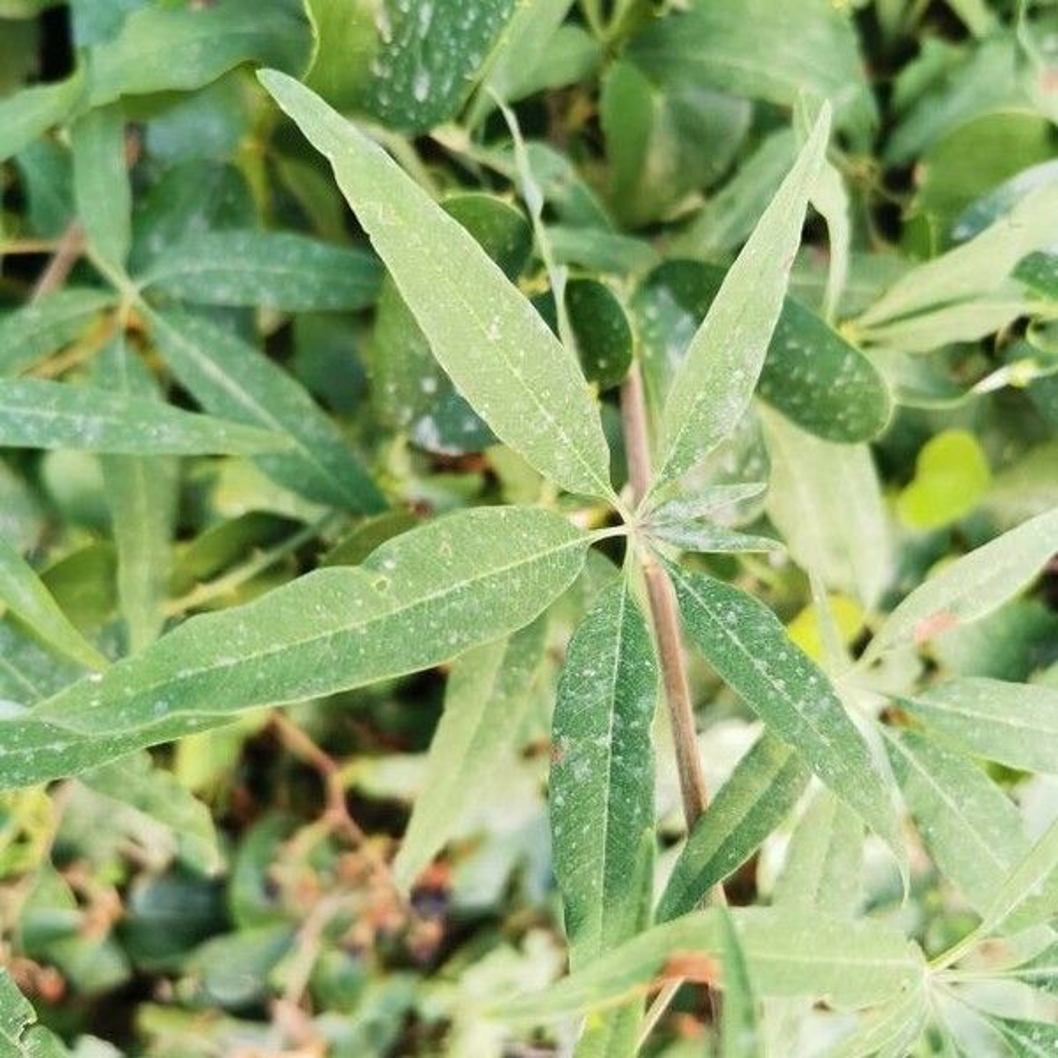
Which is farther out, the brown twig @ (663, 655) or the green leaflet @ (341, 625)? the brown twig
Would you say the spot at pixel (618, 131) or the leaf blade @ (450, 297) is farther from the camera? the spot at pixel (618, 131)
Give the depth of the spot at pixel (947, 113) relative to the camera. 399 mm
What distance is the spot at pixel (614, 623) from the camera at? 278 mm
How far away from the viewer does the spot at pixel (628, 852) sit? 267 mm
